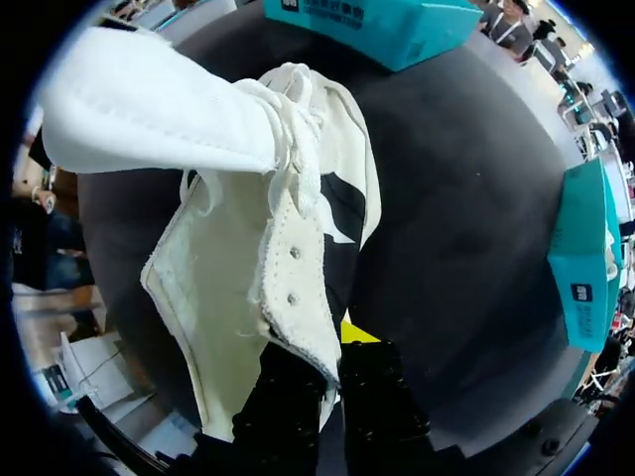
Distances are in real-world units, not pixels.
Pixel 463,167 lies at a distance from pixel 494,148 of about 9.6 centimeters.
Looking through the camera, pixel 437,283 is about 21.7 centimeters away.
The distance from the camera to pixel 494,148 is 23.1 centimeters.
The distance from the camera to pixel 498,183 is 22.7 centimeters.
